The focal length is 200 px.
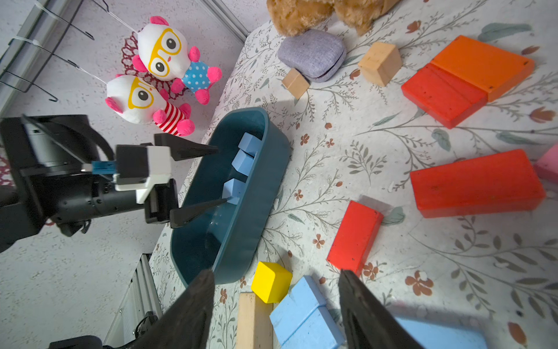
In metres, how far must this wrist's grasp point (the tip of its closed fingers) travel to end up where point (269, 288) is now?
0.13

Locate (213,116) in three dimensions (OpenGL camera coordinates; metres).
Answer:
(-0.188, 0.150, -0.582)

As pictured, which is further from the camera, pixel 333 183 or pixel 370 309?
pixel 333 183

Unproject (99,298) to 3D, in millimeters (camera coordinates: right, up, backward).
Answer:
(-500, -336, -549)

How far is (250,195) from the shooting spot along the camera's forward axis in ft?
0.80

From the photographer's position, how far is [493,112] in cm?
15.5

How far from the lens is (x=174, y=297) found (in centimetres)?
39.0

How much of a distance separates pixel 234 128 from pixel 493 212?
1.113ft

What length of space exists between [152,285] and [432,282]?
0.56 metres

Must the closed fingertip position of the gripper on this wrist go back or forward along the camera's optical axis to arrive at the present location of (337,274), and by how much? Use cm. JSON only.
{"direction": "forward", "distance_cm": 9.9}

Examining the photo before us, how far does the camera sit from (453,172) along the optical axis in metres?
0.14

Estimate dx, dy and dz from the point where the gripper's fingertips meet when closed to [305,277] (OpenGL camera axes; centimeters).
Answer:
(2.9, -5.2, -10.6)

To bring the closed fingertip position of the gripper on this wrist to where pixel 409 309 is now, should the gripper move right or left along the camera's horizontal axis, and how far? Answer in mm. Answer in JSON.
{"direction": "right", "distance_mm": 101}

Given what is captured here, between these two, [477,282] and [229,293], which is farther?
[229,293]

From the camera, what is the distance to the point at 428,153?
176 mm

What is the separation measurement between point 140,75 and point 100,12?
132 millimetres

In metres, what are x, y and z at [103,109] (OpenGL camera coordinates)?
(-0.436, 0.144, -0.488)

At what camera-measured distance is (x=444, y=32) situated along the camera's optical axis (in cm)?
20.3

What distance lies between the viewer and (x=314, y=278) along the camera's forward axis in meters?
0.21

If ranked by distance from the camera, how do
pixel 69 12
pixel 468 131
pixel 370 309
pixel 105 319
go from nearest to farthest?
1. pixel 370 309
2. pixel 468 131
3. pixel 69 12
4. pixel 105 319

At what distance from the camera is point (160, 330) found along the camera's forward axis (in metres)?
0.06

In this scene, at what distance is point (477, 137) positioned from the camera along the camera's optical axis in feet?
0.52

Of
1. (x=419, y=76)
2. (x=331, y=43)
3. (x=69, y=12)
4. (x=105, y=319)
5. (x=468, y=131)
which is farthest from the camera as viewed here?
(x=105, y=319)

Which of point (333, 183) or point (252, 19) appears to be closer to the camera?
point (333, 183)

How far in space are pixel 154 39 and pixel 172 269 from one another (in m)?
0.49

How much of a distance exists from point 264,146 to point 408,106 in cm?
16.1

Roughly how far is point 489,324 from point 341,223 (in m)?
0.11
